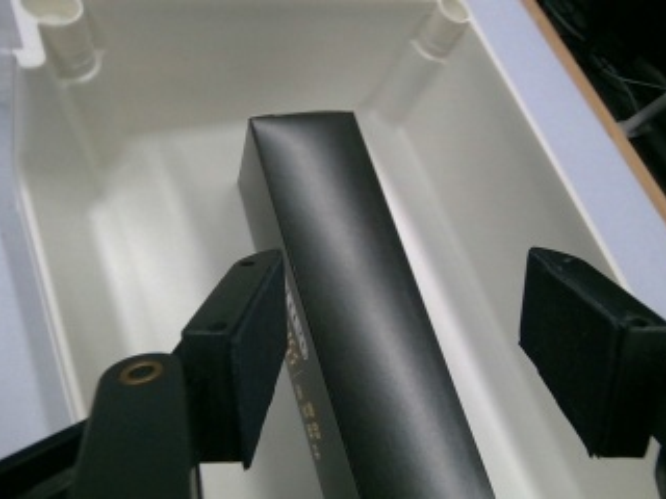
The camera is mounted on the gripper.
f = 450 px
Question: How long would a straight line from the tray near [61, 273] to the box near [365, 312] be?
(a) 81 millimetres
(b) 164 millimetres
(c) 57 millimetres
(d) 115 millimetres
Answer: (d)

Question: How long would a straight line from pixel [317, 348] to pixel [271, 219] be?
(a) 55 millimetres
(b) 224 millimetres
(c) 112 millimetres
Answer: (a)

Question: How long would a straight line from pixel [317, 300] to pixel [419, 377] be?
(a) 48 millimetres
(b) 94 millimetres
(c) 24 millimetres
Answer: (a)

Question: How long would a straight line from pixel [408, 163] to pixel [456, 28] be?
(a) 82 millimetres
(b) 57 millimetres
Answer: (a)

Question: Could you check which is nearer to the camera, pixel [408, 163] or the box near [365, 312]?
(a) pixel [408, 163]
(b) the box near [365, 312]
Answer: (b)

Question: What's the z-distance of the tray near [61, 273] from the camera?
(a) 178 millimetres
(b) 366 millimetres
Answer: (a)

